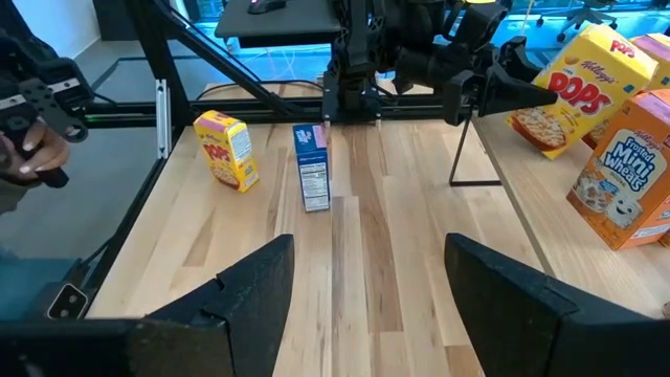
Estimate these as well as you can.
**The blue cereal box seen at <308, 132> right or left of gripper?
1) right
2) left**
2) left

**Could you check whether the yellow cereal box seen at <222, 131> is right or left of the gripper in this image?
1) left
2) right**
1) left

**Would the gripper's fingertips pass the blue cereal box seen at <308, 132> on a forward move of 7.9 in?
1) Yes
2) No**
2) No

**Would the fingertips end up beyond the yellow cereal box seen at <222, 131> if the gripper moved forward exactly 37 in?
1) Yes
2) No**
1) Yes

